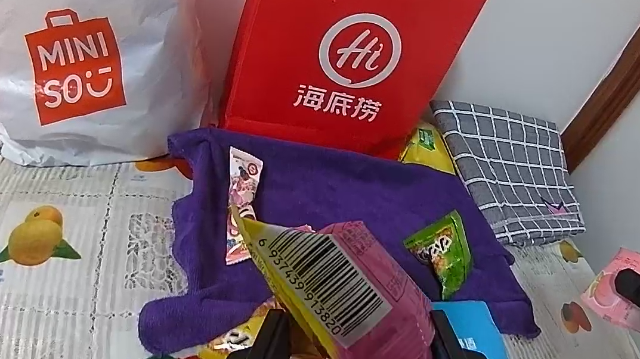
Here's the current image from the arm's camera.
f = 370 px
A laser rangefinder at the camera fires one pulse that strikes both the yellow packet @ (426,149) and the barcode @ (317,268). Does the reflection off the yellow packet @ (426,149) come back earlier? no
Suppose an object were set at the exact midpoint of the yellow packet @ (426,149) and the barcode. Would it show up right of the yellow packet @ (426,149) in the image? no
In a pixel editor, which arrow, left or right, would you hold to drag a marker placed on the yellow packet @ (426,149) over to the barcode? left
